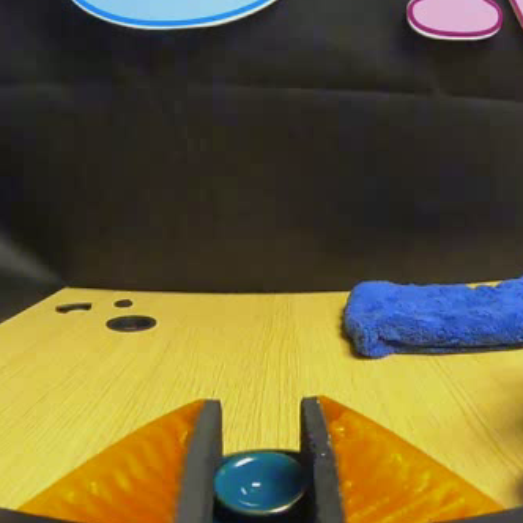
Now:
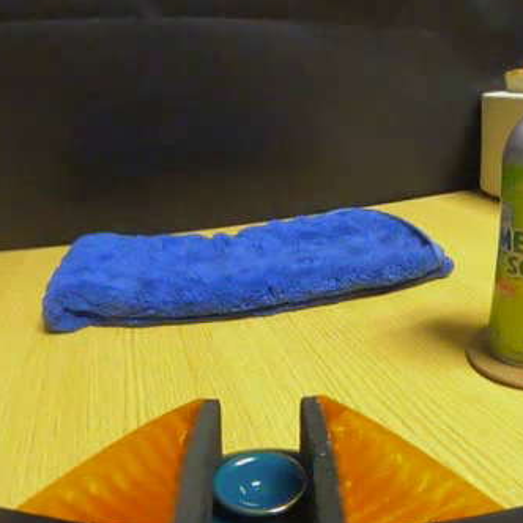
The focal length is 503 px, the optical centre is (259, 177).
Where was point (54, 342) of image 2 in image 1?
[371, 365]
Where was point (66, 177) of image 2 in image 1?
[356, 227]
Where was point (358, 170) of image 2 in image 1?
out of view
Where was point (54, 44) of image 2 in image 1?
[361, 110]
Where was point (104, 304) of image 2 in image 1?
[414, 334]
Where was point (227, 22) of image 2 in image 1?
[501, 102]
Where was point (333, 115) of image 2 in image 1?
out of view
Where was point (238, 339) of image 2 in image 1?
out of view
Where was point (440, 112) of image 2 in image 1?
out of view
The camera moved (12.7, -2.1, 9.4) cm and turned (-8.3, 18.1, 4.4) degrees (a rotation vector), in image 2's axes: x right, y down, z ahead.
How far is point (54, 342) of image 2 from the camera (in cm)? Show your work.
Match in image 1: (371, 365)
Lens distortion: too large to triangulate
Depth by eye ≈ 33.5 cm
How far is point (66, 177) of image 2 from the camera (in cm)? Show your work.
Match in image 1: (356, 227)
Lens distortion: too large to triangulate
Depth by eye ≈ 49.5 cm
